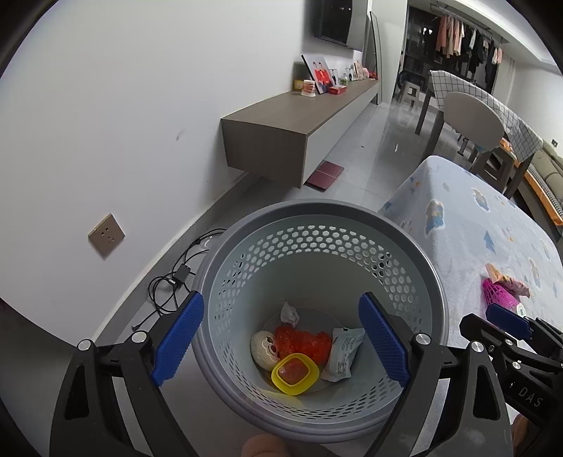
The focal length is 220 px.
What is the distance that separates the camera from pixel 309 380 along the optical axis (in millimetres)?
304

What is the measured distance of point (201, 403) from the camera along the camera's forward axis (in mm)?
421

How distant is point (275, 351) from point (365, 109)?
270.4cm

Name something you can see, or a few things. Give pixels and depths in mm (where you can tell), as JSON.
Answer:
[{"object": "floating cabinet", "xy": [291, 129], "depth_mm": 586}, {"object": "red scale", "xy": [324, 173], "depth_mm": 1083}, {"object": "round smiley ball", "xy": [263, 349], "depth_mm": 327}, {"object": "socket", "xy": [106, 234], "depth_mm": 412}, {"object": "yellow ring-shaped lid", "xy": [294, 373]}, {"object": "white sachet", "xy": [343, 353], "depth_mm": 321}]

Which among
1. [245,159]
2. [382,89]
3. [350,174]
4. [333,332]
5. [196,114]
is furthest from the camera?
[382,89]

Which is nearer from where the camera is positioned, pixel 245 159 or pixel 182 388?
pixel 182 388

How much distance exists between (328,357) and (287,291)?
145 mm

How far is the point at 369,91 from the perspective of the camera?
1.48m

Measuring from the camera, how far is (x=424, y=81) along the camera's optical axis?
2.59 m

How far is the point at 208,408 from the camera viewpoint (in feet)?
1.36

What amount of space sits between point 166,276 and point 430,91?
258.3 centimetres

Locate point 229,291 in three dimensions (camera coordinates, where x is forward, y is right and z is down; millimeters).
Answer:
(249, -63, 68)

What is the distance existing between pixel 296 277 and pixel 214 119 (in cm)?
58.7

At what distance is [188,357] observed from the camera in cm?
50.8

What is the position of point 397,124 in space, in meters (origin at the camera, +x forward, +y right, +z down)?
(1.920, 1.278, -1.225)

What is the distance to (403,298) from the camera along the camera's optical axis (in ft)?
0.80

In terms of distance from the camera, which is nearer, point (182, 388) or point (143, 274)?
point (182, 388)

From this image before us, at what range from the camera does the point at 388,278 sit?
0.27 metres
